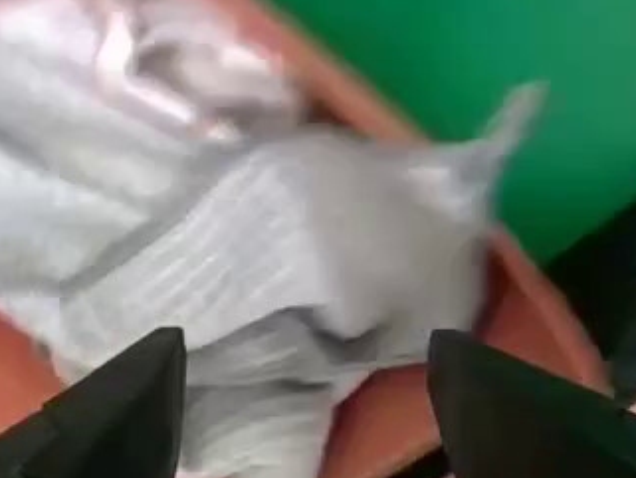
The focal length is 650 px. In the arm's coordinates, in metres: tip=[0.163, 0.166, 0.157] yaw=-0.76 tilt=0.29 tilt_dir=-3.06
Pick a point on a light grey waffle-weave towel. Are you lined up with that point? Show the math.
Light grey waffle-weave towel: pixel (115, 229)
Where the gripper would land: (371, 69)
Error right in the image ≈ -0.069 m
Error up in the image ≈ -0.026 m
Image right, in the arm's axes = (cos(yaw), sin(yaw)) = (cos(-0.76), sin(-0.76)) = (0.725, -0.689)
Image up, in the arm's axes = (-sin(yaw), cos(yaw)) = (0.689, 0.725)
Move = error right × image right + error up × image up = -0.069 × (0.725, -0.689) + (-0.026) × (0.689, 0.725) = (-0.068, 0.029) m
Target = tip + move = (0.163, 0.166) + (-0.068, 0.029) = (0.095, 0.195) m
Length of the move = √((-0.068)² + 0.029²) = 0.074 m
Lined up (within 0.02 m)? 0.074 ≥ 0.02, so no
